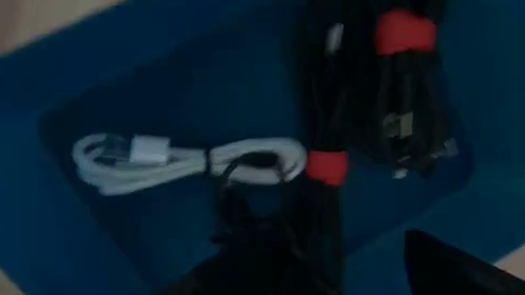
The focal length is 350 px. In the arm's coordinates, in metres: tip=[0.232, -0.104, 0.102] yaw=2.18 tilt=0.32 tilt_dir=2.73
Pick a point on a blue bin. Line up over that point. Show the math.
Blue bin: at (170, 65)
Where the gripper would land: (277, 187)
Offset right in the image: about -0.056 m
Offset up in the image: about 0.068 m
Image right, in the arm's axes = (cos(yaw), sin(yaw)) = (cos(2.18), sin(2.18)) = (-0.572, 0.820)
Image up, in the arm's axes = (-sin(yaw), cos(yaw)) = (-0.820, -0.572)
Move = offset right * image right + offset up * image up = -0.056 * (-0.572, 0.820) + 0.068 * (-0.820, -0.572) = (-0.024, -0.085) m
New position = tip + move = (0.232, -0.104) + (-0.024, -0.085) = (0.208, -0.189) m
Length of the move = sqrt((-0.024)^2 + (-0.085)^2) = 0.088 m
Lined up before the move (within 0.02 m)? 0.088 >= 0.02, so no
